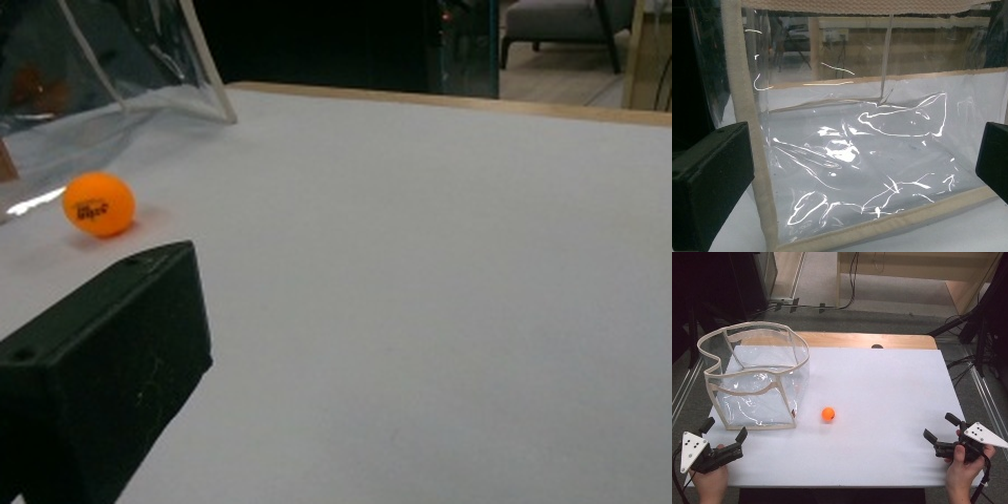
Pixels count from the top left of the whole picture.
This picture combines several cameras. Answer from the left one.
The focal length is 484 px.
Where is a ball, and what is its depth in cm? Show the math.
Position in the image: (101, 205)
Endpoints: (77, 228), (123, 181)
Size in the image = √((123 − 77)² + (228 − 181)²) = 66 px
True size ≈ 4.0 cm
Distance from the camera = focal length × true size / size in the image = 484 × 4.0 / 66 = 29.3 cm
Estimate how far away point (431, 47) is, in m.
1.989
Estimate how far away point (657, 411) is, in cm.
16.4
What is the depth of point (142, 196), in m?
0.367
